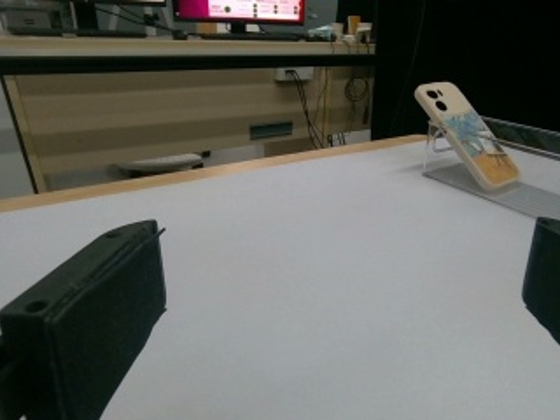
**Question:** What's the range from the camera to the phone case @ (466, 135)? Answer in centimeters.
**Answer:** 46.5

**Question:** Could you estimate how much farther the point at (91, 132) is from the camera than the point at (0, 41)? Answer in centimeters.
**Answer:** 23.3

**Question:** What is the depth value of the point at (60, 39)? Answer in centimeters.
**Answer:** 123.2

**Question:** Find which of the point at (459, 324) and the point at (200, 156) lies farther from the camera.
**Answer:** point at (200, 156)

**Question:** Who's closer to the camera, the point at (195, 258) or the point at (177, 163)?
**Answer:** point at (195, 258)

**Question:** How much is the distance from the phone case @ (466, 135) to the point at (200, 156)? Answer in centimeters.
**Answer:** 200.0

**Question:** Now find how far the point at (177, 163) is from the point at (91, 132). Answer in centimeters.
**Answer:** 80.1

